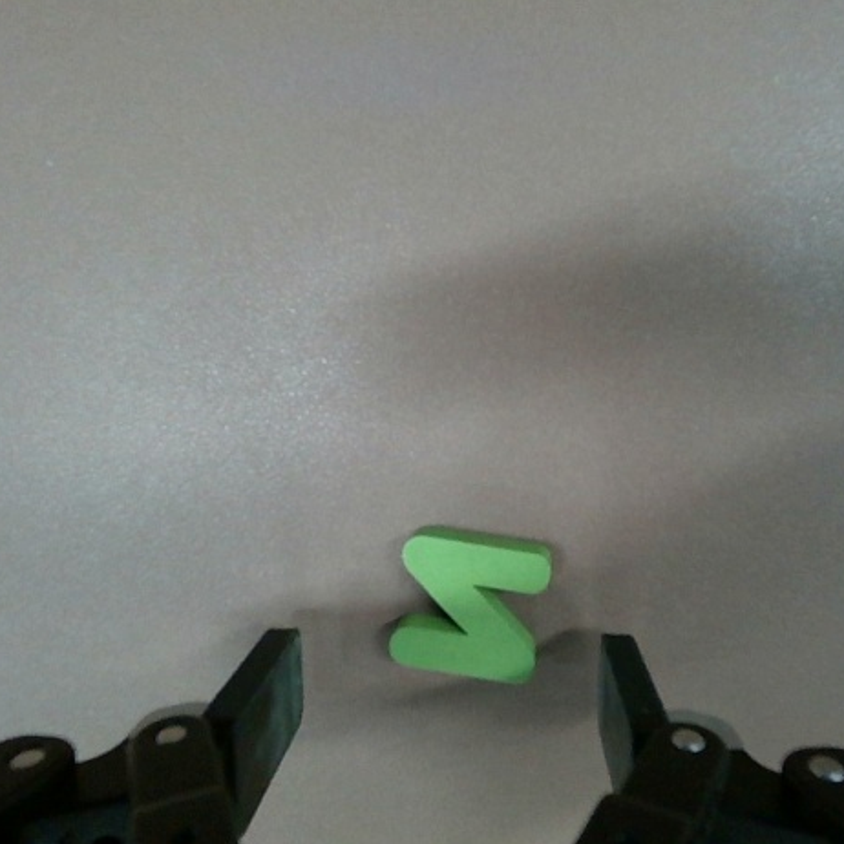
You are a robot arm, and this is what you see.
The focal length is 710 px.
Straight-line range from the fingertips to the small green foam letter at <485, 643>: 2 cm.
